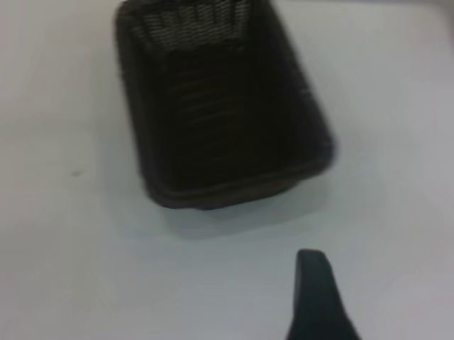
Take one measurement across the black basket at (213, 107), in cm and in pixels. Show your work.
Real size ≈ 18.9 cm
Opposite edges: (129, 112), (305, 78)
Size in the image = √((305 - 129)² + (112 - 78)²) = 179 px
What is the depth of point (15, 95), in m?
0.60
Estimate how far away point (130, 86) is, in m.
0.46
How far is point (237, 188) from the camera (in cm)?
40.3
